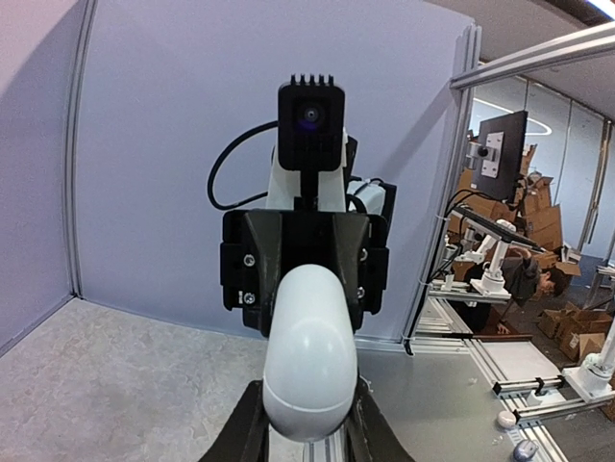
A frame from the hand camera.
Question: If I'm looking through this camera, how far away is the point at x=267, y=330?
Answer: About 12.0 cm.

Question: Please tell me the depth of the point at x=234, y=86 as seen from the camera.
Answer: About 72.6 cm.

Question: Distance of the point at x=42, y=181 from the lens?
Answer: About 66.7 cm.

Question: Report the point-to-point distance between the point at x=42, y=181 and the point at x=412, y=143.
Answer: About 96.3 cm.

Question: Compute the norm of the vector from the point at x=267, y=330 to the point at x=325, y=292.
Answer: About 3.5 cm.

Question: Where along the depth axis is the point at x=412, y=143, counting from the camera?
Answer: About 75.6 cm.

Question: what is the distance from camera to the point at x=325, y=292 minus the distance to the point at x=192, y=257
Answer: About -73.3 cm.

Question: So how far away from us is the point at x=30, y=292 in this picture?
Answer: About 64.4 cm.

